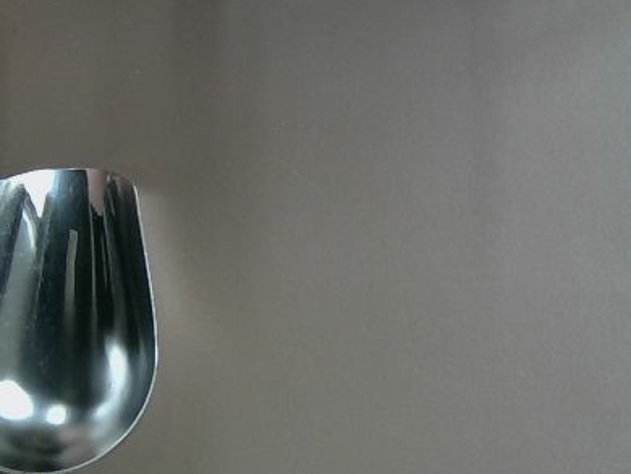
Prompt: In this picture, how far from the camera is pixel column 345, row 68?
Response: I'd estimate 392 millimetres.

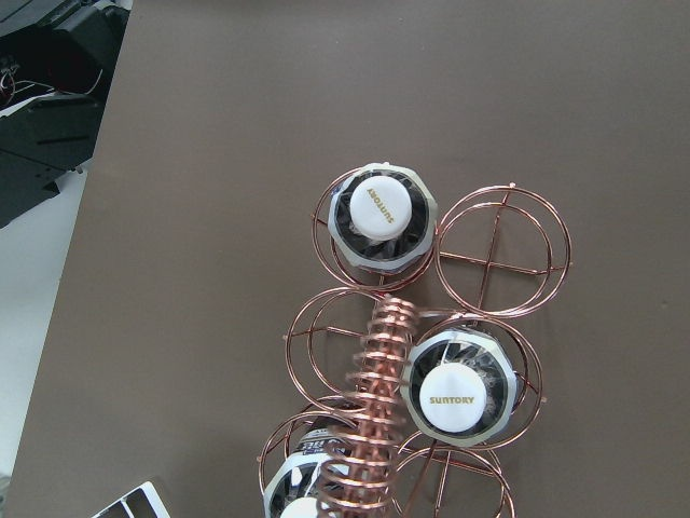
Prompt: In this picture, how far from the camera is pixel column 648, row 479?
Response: I'd estimate 401 millimetres.

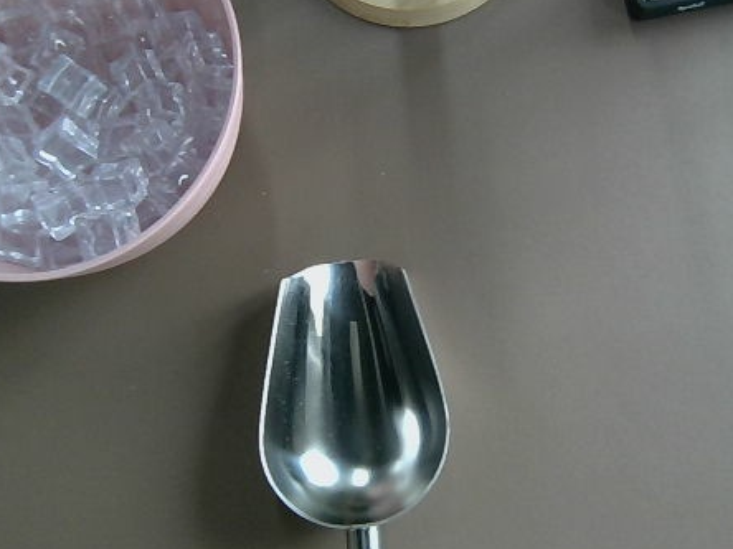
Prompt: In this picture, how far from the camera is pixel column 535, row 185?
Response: I'd estimate 451 millimetres.

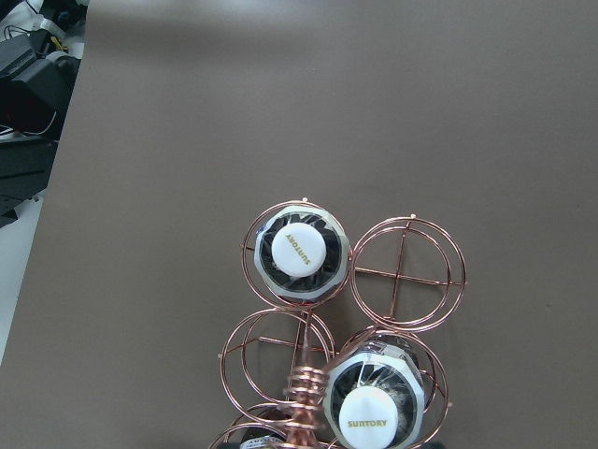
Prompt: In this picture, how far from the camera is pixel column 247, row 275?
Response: I'd estimate 457 millimetres.

